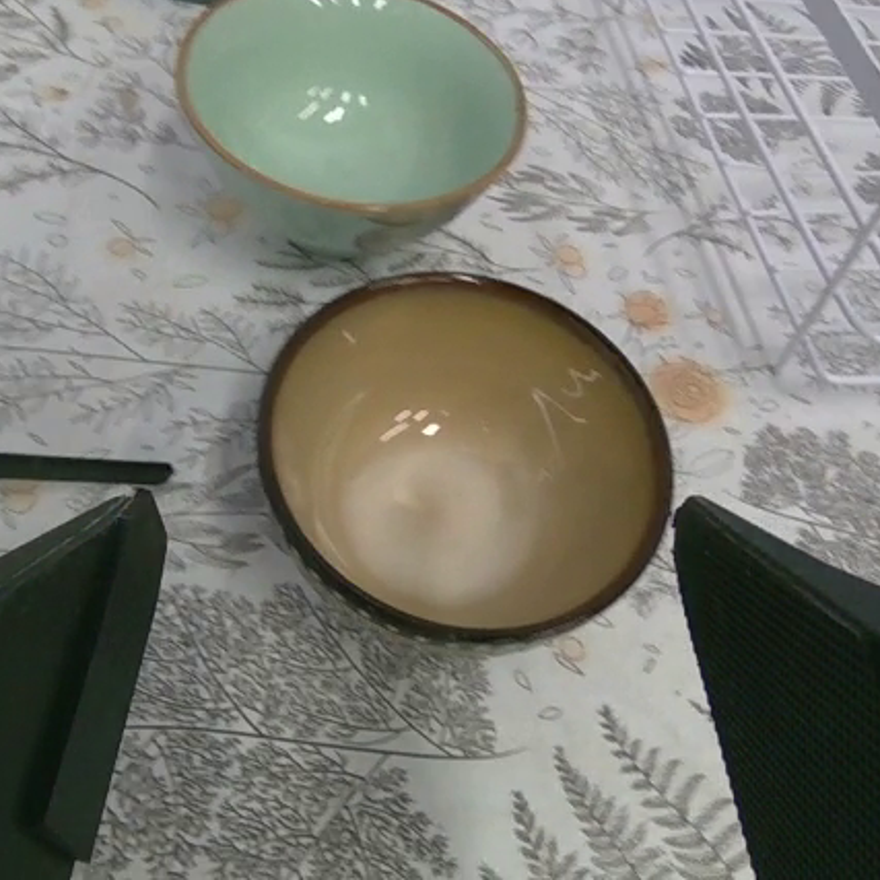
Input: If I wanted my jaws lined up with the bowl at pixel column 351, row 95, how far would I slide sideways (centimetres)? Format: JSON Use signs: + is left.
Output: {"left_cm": 2.6}
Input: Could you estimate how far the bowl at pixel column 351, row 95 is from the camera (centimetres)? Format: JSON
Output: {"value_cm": 34.0}
